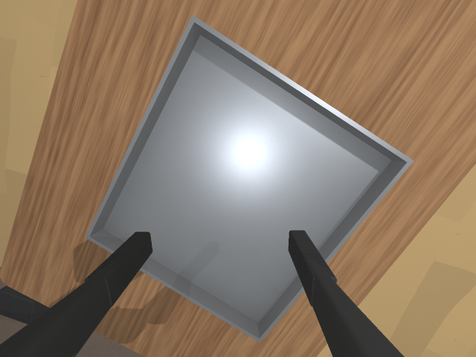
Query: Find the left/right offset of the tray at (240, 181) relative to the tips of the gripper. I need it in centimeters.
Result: 1.2 centimeters to the right.
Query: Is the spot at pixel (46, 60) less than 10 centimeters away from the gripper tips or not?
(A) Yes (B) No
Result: B
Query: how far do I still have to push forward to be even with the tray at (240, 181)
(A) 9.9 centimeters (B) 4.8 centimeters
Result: A
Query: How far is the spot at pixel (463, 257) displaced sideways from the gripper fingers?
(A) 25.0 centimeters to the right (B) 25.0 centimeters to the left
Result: A
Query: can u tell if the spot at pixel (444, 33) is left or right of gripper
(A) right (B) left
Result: A
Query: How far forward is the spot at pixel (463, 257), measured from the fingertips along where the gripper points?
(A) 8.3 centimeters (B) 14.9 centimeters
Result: A
